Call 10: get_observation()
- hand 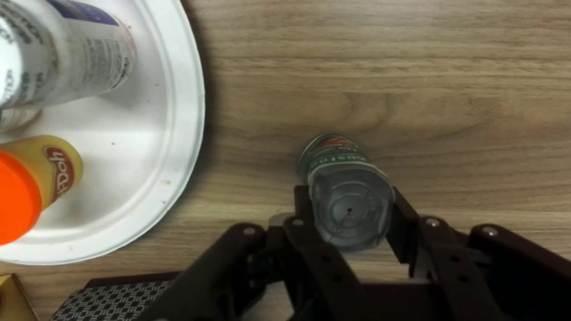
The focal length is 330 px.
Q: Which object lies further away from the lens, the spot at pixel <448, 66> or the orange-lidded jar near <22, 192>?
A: The spot at pixel <448, 66> is more distant.
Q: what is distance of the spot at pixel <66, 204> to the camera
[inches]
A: Looks like 8.2 inches.
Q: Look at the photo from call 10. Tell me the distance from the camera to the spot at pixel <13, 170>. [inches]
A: It's about 6.0 inches away.
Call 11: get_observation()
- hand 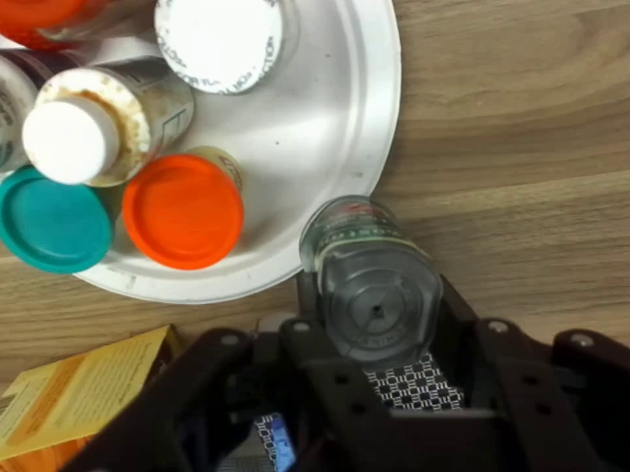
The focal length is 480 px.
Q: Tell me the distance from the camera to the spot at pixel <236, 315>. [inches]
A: It's 11.3 inches away.
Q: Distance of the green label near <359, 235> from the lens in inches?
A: Looks like 6.2 inches.
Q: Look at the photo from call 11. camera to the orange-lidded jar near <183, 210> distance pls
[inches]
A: The orange-lidded jar near <183, 210> sits about 7.9 inches away.
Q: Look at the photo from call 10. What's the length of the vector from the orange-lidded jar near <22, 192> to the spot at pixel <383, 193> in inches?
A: Best guess: 6.6 inches.
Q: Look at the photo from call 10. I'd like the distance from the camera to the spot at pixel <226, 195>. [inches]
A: It's about 8.6 inches away.
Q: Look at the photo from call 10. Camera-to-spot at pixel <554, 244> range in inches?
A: Estimated at 9.3 inches.
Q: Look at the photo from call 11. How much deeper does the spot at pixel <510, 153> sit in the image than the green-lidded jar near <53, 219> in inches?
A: The gap is 1.8 inches.
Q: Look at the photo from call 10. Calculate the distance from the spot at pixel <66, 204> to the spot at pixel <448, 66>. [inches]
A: About 9.8 inches, straight-line.
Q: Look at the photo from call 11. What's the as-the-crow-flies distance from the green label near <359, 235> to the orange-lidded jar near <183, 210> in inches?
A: Somewhere around 3.2 inches.
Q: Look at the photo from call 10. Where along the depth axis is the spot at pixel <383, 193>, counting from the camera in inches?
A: Its depth is about 5.8 inches.
